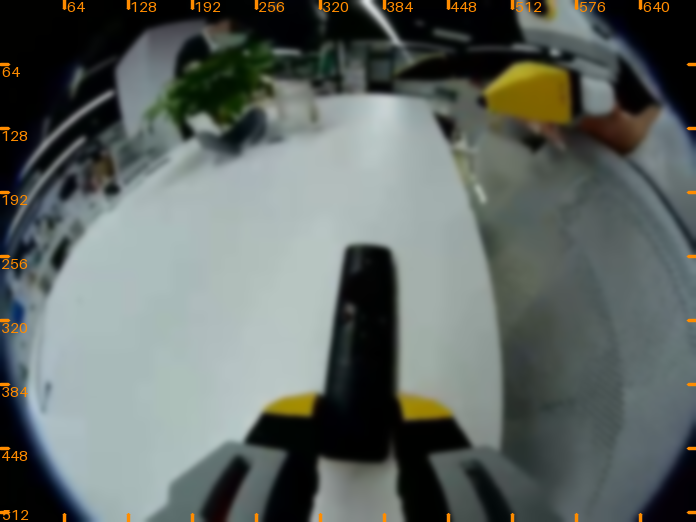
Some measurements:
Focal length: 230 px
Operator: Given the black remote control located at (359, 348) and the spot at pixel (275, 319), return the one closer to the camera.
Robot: the black remote control located at (359, 348)
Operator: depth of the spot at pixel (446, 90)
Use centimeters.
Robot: about 390.1 cm
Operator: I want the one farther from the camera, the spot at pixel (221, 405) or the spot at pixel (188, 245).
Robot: the spot at pixel (188, 245)
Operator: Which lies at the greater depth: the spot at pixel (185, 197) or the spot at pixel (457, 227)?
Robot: the spot at pixel (185, 197)
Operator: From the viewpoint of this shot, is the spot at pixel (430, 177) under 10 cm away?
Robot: no
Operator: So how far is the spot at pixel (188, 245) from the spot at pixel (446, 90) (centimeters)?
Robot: about 629.9 cm
